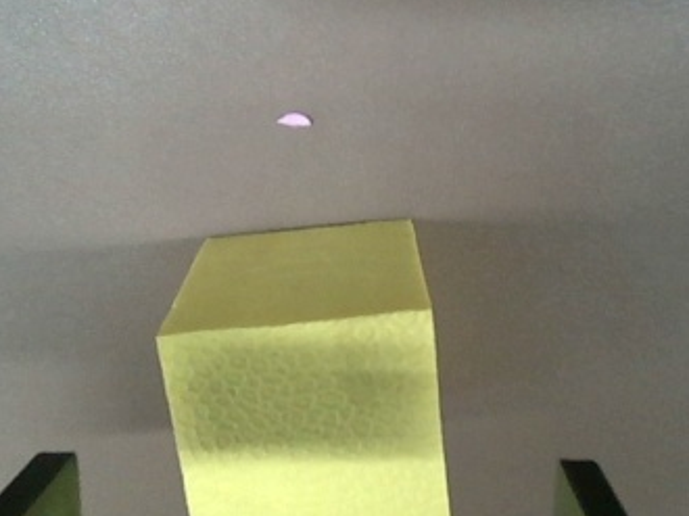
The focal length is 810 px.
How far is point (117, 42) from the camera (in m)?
0.219
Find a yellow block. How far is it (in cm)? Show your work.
Location: (295, 337)
Opposite edges: (169, 405), (436, 379)
Span in pixels = √((436 - 169)² + (405 - 379)²) = 268 px
True span ≈ 5.9 cm
Depth = focal length · true span / span in pixels = 810 · 5.9 / 268 = 17.8 cm
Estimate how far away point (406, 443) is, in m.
0.183
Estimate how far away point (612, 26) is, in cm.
22.1
